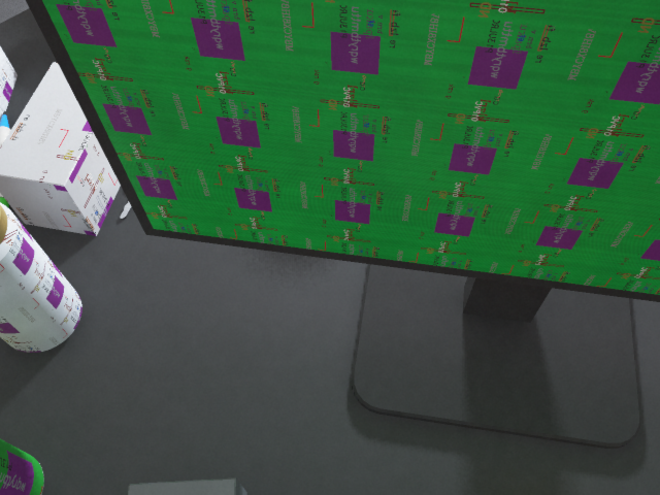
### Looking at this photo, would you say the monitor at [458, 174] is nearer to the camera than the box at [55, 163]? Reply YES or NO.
YES.

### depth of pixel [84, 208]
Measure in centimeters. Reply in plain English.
I'd estimate 53.8cm.

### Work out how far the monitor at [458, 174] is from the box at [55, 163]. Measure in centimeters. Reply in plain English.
Estimated: 34.2cm.

